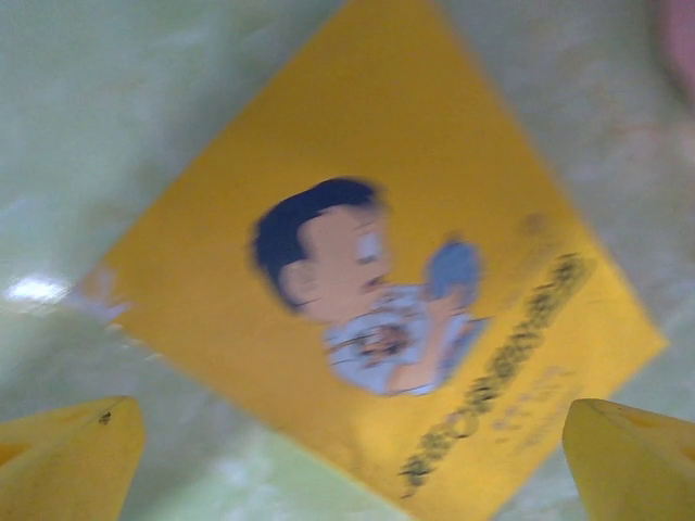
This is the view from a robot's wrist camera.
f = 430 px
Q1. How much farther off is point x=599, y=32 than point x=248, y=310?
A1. about 2.6 centimeters

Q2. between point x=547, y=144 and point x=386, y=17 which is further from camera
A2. point x=547, y=144

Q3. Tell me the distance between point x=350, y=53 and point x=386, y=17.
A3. about 1.6 centimeters

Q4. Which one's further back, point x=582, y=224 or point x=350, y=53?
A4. point x=582, y=224

